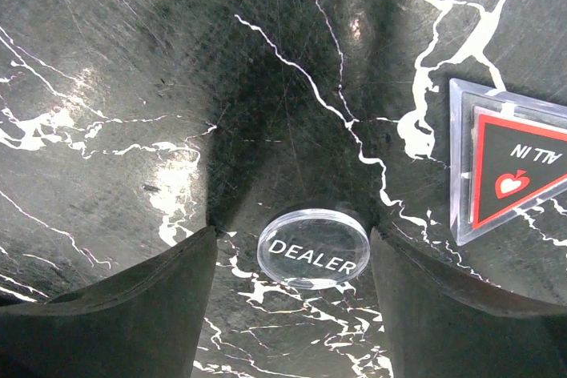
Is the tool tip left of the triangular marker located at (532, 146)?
yep
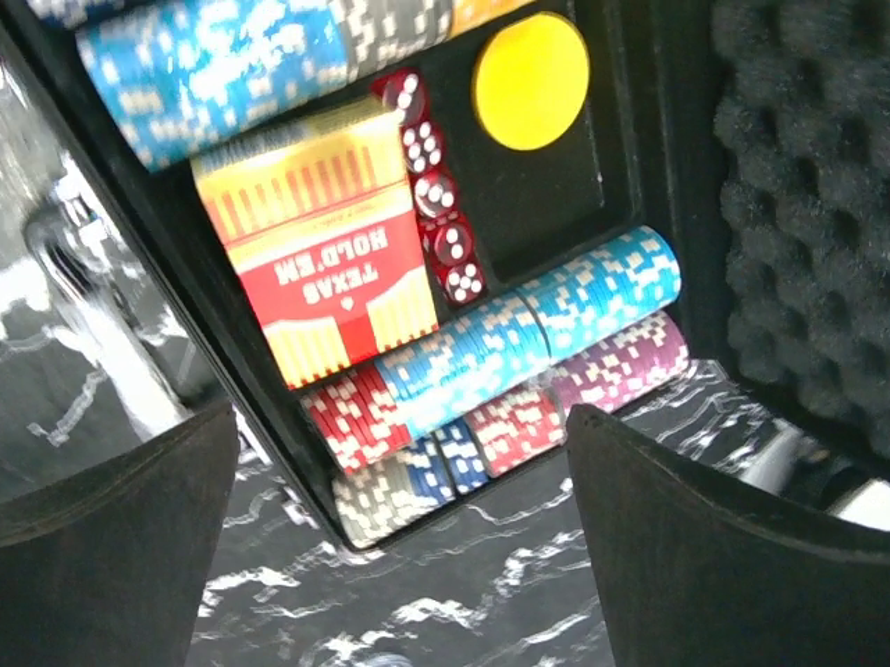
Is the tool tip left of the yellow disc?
yep
